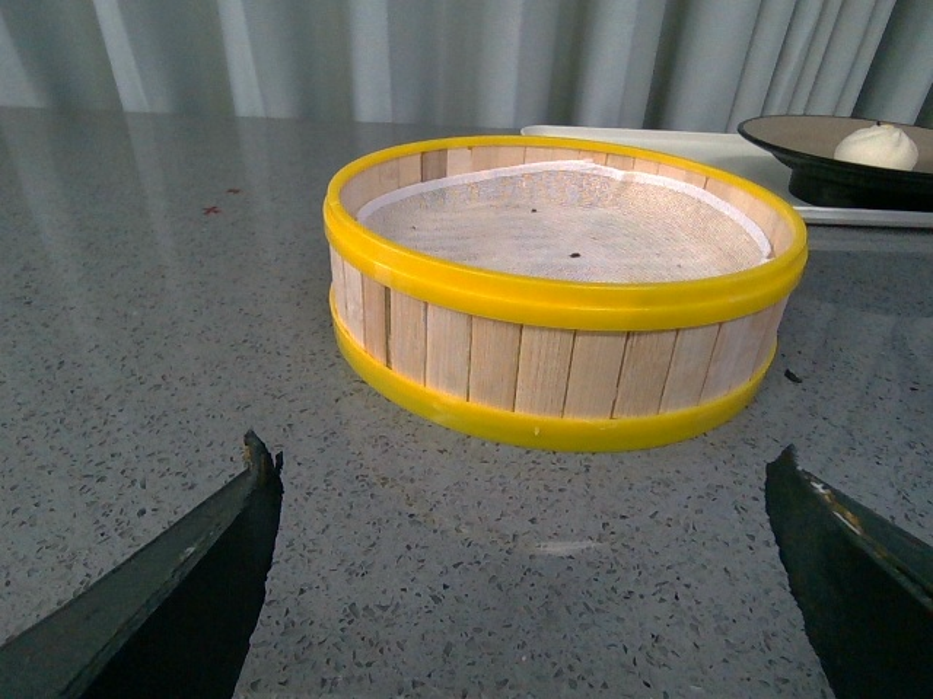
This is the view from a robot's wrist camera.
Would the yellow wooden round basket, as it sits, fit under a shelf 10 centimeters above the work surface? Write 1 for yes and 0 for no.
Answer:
1
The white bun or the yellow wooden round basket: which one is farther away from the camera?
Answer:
the white bun
